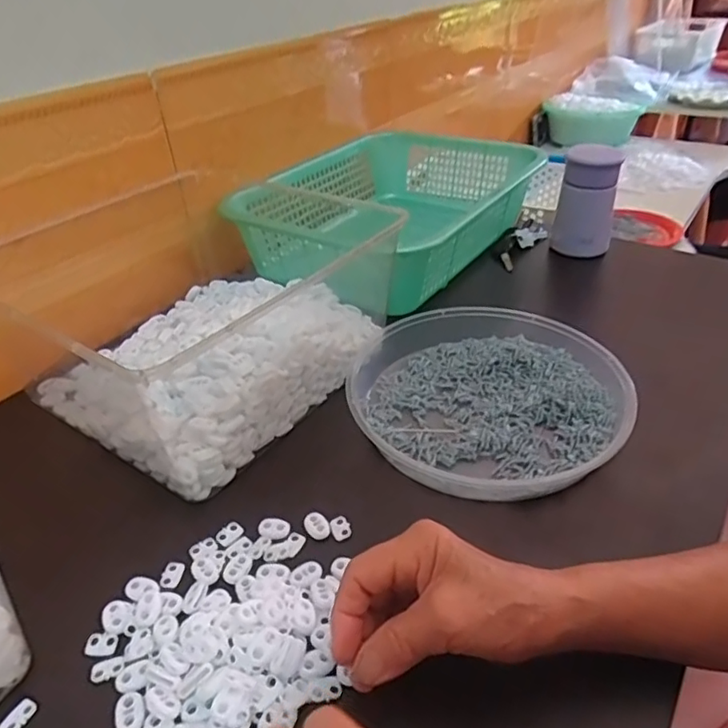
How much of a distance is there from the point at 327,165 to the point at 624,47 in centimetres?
191.2

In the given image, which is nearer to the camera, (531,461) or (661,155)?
(531,461)

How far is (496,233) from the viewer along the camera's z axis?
0.791 m

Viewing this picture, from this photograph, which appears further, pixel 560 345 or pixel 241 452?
pixel 560 345

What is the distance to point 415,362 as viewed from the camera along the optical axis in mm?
571

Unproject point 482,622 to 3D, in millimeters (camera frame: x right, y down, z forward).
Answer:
(57, 125, 277)

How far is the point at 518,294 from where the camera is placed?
2.560 feet

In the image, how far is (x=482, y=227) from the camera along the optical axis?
784 millimetres

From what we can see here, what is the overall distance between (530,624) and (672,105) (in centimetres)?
176.4

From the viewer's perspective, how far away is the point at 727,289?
28.90 inches

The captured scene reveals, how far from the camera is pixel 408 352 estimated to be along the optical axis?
597mm

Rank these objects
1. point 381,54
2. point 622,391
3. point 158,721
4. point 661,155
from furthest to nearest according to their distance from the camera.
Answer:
1. point 661,155
2. point 381,54
3. point 622,391
4. point 158,721

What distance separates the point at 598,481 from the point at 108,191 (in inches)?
21.46

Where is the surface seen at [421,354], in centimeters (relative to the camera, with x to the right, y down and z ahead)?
(5.7, -1.0, 57.9)

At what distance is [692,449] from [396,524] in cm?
23.8

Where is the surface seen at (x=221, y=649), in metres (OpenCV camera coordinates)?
(-0.083, 0.166, 0.335)

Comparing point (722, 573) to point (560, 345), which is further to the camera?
point (560, 345)

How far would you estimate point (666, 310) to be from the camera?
777 mm

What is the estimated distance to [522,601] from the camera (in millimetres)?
284

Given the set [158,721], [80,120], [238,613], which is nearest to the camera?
[158,721]

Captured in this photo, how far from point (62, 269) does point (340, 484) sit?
449 mm

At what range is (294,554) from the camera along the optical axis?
402 millimetres

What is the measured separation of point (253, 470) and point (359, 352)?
15.3 centimetres
